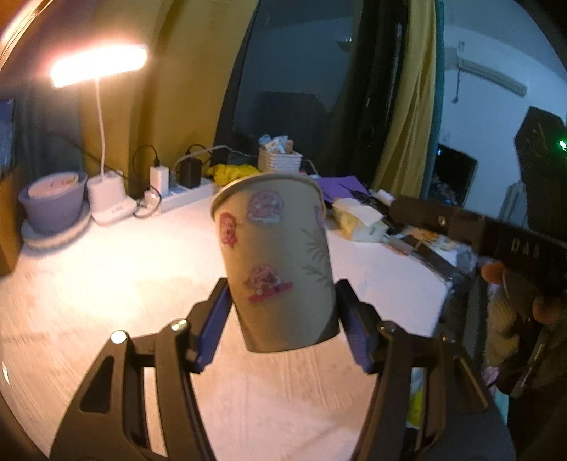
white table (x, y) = (106, 284)
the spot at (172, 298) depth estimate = 231 millimetres
